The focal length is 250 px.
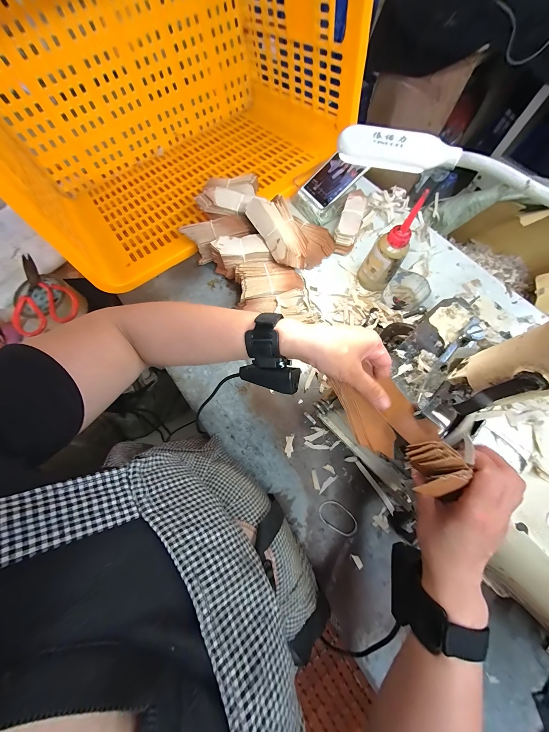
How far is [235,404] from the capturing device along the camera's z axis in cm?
44.5

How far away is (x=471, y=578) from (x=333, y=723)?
19.85 inches

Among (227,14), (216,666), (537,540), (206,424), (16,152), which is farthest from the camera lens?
(227,14)

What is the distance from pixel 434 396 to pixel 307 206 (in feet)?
1.469

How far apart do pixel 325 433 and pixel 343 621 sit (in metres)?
0.257

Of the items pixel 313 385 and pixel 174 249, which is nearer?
pixel 313 385

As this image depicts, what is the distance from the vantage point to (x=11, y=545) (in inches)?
5.33

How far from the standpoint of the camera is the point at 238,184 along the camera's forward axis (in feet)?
1.634

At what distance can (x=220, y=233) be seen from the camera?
1.520ft

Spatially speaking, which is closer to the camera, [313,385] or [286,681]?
[286,681]

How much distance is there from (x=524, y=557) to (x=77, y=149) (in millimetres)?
1042

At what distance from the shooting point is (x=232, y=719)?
135mm

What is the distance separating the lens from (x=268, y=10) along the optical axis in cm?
51.4

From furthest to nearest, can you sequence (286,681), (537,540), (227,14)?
(227,14) > (537,540) > (286,681)

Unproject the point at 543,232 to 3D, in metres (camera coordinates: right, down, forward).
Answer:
(0.894, -0.445, 0.845)

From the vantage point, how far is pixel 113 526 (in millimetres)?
163

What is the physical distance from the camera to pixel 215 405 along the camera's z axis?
1.462ft

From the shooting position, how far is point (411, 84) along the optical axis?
1.069m

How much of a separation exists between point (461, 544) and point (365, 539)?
0.628 ft

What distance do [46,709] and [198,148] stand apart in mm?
890

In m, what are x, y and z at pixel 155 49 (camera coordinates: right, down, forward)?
(-0.249, -0.661, 0.531)

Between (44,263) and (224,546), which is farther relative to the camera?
(44,263)

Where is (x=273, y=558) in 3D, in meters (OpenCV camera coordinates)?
(-0.001, 0.203, 0.268)
